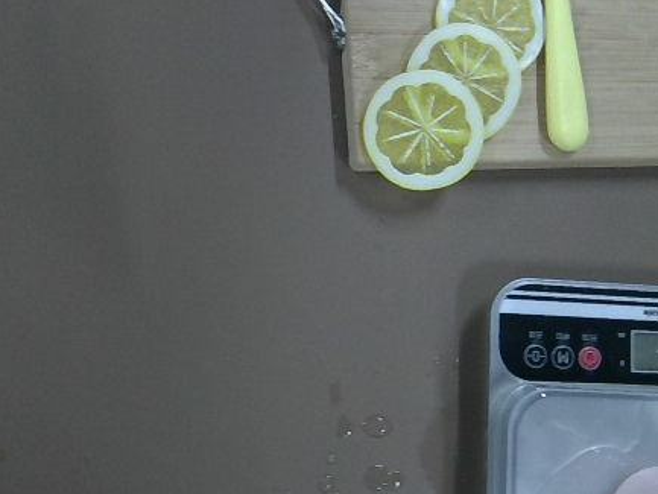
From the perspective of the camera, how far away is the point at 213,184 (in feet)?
1.15

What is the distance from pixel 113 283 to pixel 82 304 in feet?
0.06

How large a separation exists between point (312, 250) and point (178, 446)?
0.379 ft

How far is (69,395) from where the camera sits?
12.90 inches

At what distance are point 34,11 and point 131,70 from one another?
0.05 metres

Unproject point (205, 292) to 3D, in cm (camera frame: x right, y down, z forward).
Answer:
(-6.0, 2.2, 34.4)

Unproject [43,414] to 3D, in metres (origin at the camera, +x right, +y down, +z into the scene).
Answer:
(-0.133, 0.078, 0.325)

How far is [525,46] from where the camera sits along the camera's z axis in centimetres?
36.4

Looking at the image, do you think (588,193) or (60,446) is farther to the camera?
(588,193)

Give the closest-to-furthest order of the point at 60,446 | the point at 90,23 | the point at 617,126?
1. the point at 60,446
2. the point at 90,23
3. the point at 617,126

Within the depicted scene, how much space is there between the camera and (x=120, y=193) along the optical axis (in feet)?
1.12

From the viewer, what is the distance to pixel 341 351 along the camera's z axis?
35.3 cm

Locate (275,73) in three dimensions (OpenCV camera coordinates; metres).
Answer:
(-0.027, -0.087, 0.361)

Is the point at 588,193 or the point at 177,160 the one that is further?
the point at 588,193

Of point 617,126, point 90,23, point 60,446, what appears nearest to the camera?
point 60,446

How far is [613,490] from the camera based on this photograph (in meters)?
0.33

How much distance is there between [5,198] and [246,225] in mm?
113

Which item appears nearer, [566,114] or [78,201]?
[78,201]

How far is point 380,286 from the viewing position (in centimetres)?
36.0

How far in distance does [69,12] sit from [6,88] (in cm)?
4.7

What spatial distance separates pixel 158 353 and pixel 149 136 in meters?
0.10

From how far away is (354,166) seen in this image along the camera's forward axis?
35.3cm

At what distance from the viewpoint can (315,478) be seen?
1.129 ft
